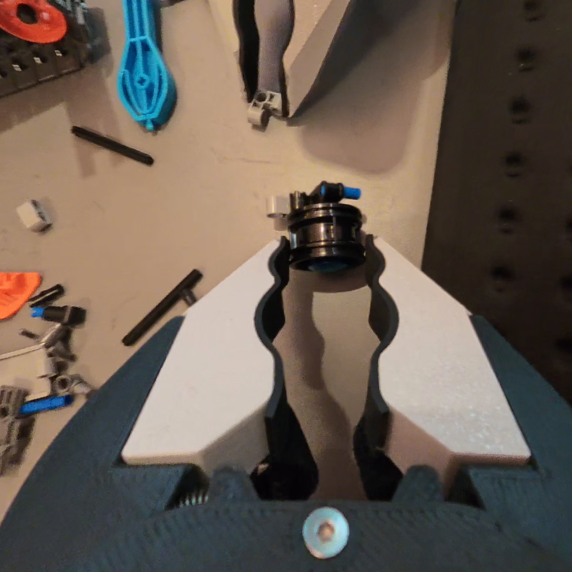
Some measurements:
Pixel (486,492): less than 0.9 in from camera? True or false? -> false
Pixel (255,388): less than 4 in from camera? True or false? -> true
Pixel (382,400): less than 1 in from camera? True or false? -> false
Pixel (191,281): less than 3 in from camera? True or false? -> false
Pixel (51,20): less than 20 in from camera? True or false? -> true
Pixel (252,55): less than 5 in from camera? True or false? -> false
